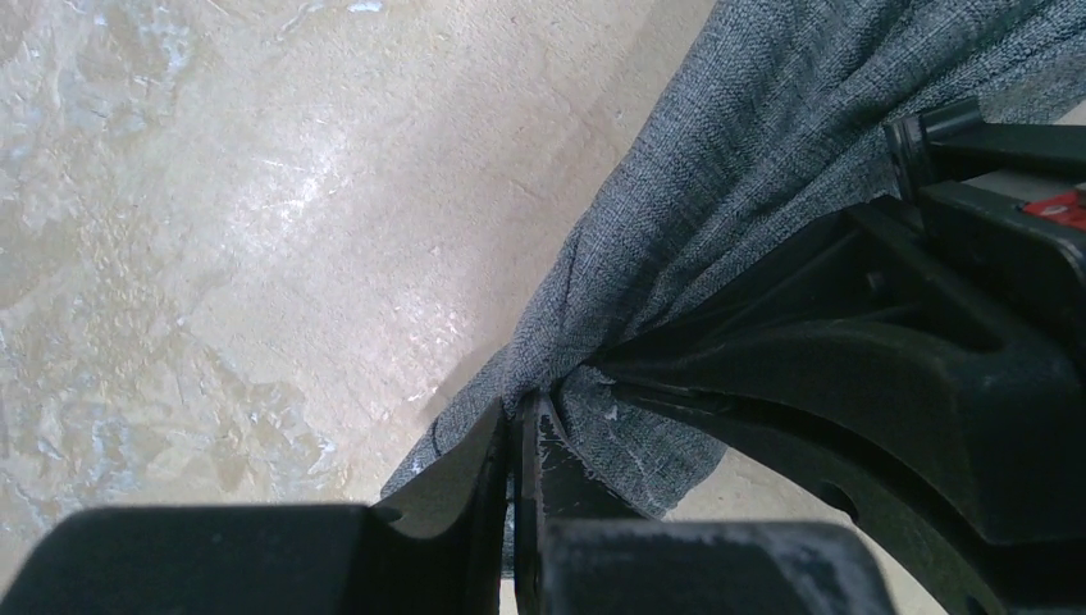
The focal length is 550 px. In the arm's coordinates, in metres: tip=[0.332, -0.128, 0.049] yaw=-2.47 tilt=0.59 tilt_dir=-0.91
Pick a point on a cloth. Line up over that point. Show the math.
Cloth: pixel (756, 154)
Where the gripper would land: (526, 360)
Gap right in the picture ≈ 0.061 m
Gap up in the picture ≈ 0.065 m
Picture right, in the arm's axes = (cos(yaw), sin(yaw)) = (cos(-2.47), sin(-2.47)) = (-0.783, -0.622)
Picture up, in the arm's axes = (-sin(yaw), cos(yaw)) = (0.622, -0.783)
Move = gap right × picture right + gap up × picture up = 0.061 × (-0.783, -0.622) + 0.065 × (0.622, -0.783) = (-0.007, -0.089) m
Target = tip + move = (0.332, -0.128) + (-0.007, -0.089) = (0.325, -0.217) m
Length of the move = √((-0.007)² + (-0.089)²) = 0.089 m
Already lined up (within 0.02 m)? 0.089 ≥ 0.02, so no
